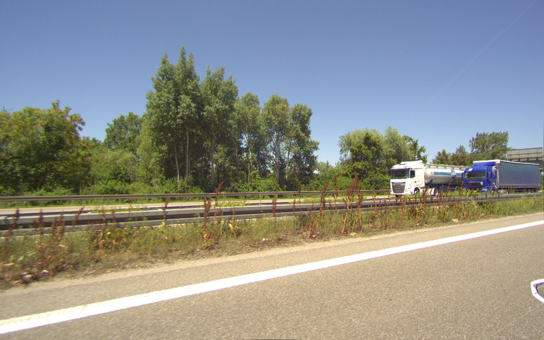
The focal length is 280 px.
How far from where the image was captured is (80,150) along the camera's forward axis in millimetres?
24156

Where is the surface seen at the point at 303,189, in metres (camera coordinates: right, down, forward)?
(3.85, 2.12, 36.02)

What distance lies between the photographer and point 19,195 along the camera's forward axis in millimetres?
19268

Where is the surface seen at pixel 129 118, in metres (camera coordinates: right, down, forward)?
(-31.17, -11.14, 60.11)

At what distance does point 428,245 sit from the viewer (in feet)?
19.8

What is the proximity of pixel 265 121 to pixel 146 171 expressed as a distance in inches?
834

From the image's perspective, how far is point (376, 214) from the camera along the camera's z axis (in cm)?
938

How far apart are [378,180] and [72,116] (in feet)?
127

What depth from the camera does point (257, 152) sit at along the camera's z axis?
41.7 m

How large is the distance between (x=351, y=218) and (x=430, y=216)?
3387 mm

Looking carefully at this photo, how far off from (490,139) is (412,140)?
103 ft

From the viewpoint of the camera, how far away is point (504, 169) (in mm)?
33646

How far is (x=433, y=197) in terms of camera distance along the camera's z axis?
35.8 feet

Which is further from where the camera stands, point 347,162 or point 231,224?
point 347,162

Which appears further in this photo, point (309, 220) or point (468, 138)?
point (468, 138)

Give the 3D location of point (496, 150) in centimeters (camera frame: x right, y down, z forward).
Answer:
(4925, -464, 6187)

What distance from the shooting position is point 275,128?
1273 inches

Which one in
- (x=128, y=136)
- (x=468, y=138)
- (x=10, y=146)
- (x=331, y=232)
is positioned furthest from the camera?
(x=468, y=138)

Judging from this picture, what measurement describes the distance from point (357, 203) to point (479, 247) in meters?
2.96

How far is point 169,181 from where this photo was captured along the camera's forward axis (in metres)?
27.9

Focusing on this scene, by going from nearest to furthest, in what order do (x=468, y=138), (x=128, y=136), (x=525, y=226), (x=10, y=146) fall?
1. (x=525, y=226)
2. (x=10, y=146)
3. (x=128, y=136)
4. (x=468, y=138)

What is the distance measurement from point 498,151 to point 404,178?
45.9 m

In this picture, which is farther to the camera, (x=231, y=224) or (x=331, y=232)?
(x=331, y=232)
